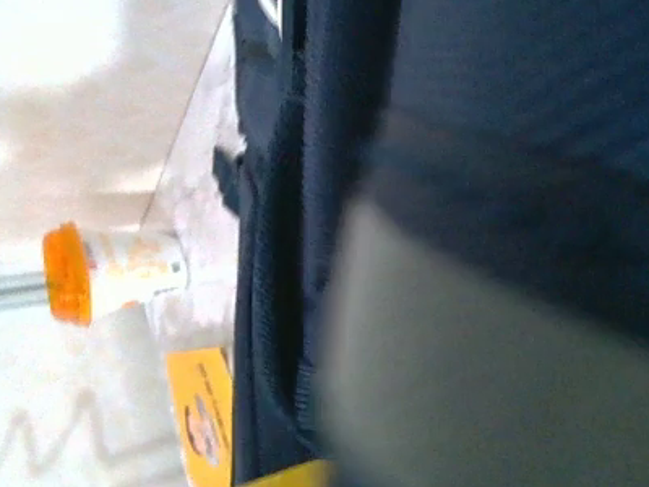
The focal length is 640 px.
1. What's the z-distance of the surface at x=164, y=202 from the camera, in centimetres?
~67.4 centimeters
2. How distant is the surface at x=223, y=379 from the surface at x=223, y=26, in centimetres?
~27.3 centimeters
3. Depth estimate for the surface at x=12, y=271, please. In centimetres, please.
~78.3 centimeters
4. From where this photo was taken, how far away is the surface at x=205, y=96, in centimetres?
~52.9 centimeters
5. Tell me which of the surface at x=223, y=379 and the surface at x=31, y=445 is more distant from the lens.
The surface at x=31, y=445
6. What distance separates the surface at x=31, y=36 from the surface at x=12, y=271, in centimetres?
~41.7 centimeters
